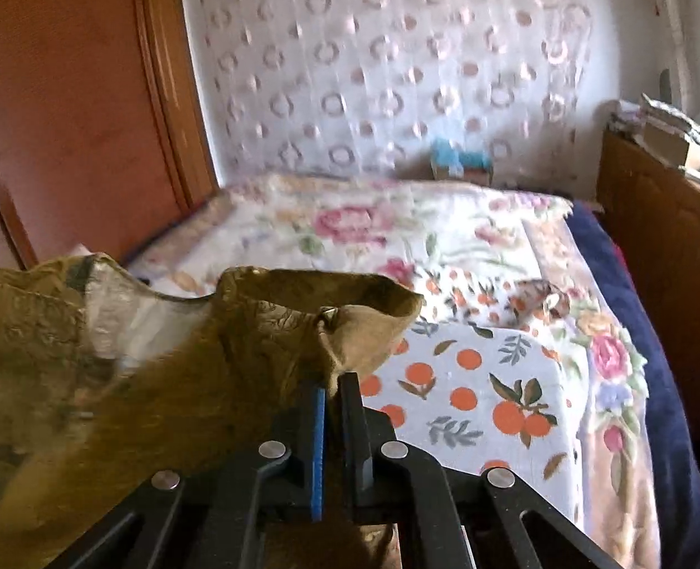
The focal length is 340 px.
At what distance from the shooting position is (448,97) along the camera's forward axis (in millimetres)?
1590

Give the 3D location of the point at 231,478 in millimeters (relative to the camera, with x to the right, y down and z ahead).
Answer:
(-25, 42, 63)

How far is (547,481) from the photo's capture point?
6.26 inches

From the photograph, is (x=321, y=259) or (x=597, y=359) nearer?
(x=597, y=359)

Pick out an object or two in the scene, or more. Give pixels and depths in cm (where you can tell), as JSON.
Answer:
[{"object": "orange-print towel", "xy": [490, 390], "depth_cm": 22.5}, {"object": "garment", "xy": [111, 390], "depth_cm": 20.0}, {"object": "wooden wardrobe", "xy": [55, 111]}]

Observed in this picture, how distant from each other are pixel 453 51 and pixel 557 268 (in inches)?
52.13

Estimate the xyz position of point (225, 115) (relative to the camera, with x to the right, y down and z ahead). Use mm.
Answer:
(-762, -1062, 1888)

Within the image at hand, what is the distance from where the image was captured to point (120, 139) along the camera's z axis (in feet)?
2.885

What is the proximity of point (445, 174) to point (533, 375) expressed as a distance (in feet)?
5.100

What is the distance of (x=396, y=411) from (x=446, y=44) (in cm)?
183.4

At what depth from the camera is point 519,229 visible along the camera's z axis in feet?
3.073

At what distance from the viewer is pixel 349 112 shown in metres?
1.751

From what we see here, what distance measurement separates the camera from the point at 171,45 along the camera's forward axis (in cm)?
146.4

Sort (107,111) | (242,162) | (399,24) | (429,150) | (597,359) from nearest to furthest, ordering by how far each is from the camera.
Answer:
(597,359)
(107,111)
(399,24)
(429,150)
(242,162)

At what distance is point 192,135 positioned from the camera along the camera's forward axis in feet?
6.059

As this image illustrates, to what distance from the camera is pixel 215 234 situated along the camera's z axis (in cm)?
100.4

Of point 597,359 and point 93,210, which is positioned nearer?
point 597,359

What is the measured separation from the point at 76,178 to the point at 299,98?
1353mm
